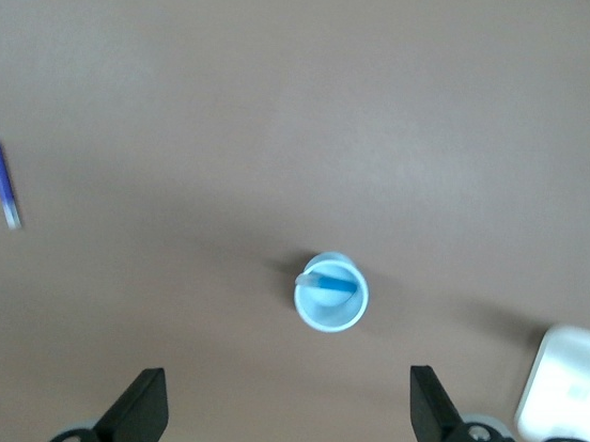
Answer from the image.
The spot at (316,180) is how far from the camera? 593 millimeters from the camera.
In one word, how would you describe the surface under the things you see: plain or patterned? Plain
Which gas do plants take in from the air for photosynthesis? Carbon dioxide
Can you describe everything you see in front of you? I'm looking down at a plain greyish-brown surface with a light blue cup near the middle, and a slim blue object is resting in the cup. A blue pen-like object is partly in view at the left edge, and a white object with rounded corners is at the lower right. The black fingers of my gripper show at the bottom.
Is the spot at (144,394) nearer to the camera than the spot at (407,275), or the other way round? the spot at (144,394)
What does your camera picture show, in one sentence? It shows a light blue cup holding a slim blue object, with a blue pen-like item to the left and part of a white object to the lower right.
